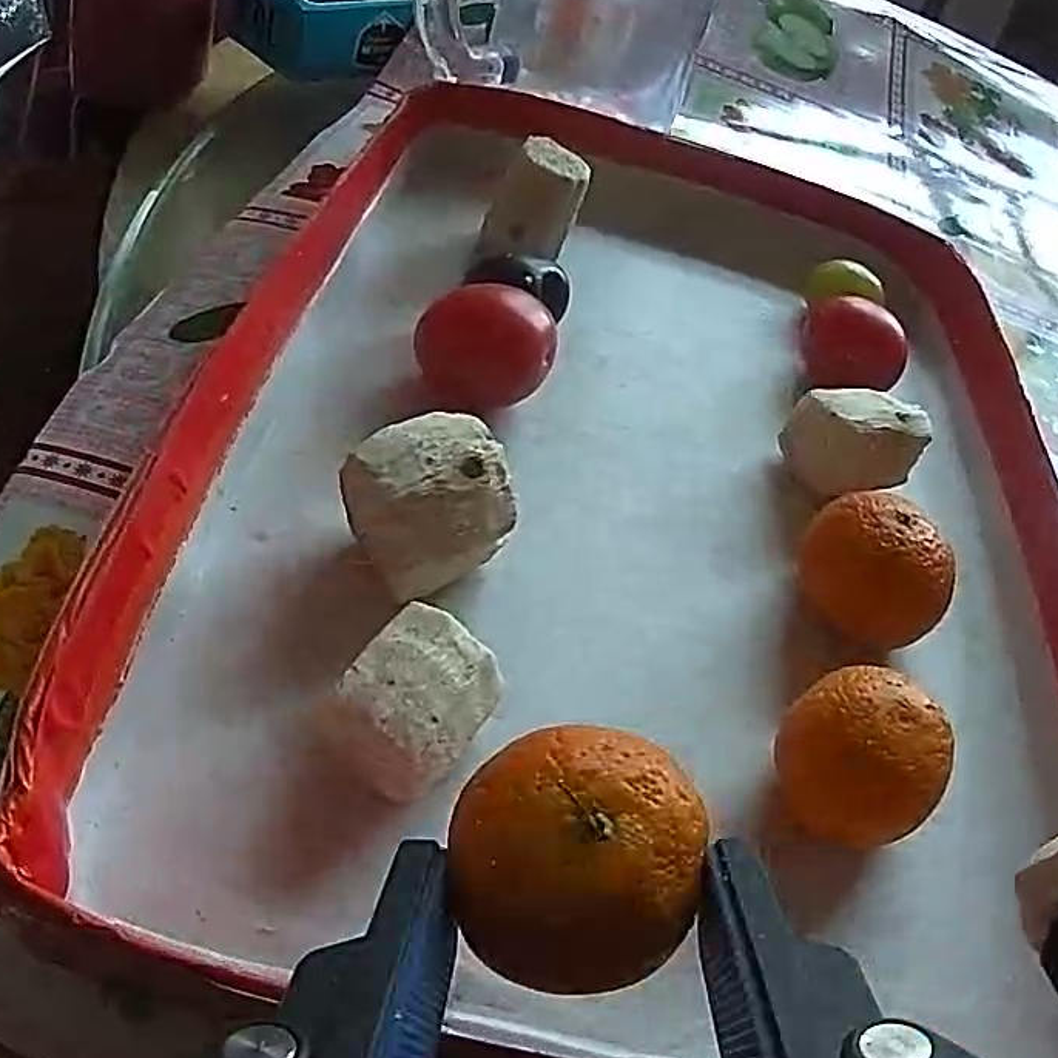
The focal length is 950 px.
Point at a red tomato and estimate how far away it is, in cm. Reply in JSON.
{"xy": [486, 344], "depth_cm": 21.6}
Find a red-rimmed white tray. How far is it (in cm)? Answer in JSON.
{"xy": [178, 810], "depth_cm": 14.9}
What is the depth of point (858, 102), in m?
0.440
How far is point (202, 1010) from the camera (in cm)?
13.7
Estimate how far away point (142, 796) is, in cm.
14.9
